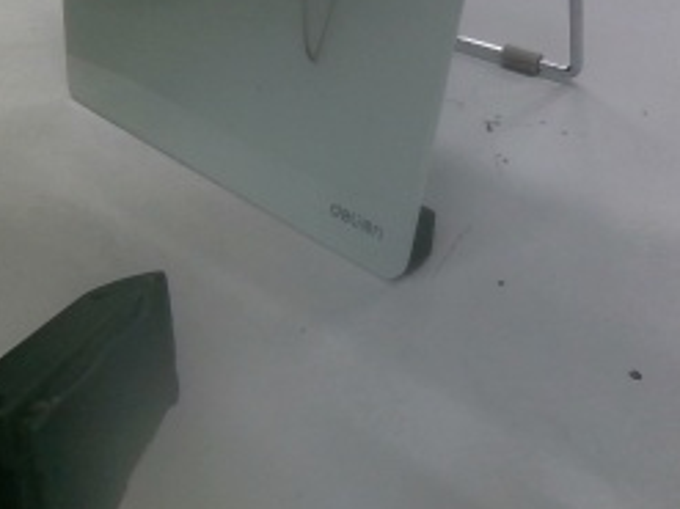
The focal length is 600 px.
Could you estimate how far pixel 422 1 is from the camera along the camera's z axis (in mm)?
153

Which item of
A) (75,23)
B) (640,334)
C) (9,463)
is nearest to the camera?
(9,463)

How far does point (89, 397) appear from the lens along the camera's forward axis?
0.066 m

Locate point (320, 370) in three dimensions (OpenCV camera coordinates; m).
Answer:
(-0.005, 0.032, 0.166)

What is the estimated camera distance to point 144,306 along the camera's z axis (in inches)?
3.04

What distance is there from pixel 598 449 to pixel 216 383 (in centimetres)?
10.0

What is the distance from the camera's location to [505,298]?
17.7cm

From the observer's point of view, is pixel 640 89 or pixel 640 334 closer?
pixel 640 334

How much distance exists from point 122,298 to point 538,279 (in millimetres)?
136

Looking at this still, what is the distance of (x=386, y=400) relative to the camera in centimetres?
15.5

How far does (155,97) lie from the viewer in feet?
0.821

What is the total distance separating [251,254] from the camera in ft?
0.670

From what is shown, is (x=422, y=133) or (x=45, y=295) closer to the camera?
(x=422, y=133)

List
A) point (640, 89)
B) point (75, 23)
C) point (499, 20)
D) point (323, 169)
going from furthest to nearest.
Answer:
point (499, 20), point (75, 23), point (640, 89), point (323, 169)

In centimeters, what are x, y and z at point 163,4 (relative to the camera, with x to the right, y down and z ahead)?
(-6.5, -9.4, 22.9)

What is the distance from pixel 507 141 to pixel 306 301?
0.113 m

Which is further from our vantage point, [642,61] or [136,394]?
[642,61]

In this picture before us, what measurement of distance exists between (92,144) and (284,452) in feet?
0.599

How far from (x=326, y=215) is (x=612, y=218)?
98 millimetres

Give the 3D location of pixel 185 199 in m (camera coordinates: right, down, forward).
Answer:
(-0.057, -0.021, 0.231)

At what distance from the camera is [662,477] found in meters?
0.130

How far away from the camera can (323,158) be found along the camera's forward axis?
192 millimetres

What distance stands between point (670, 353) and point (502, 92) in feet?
0.503
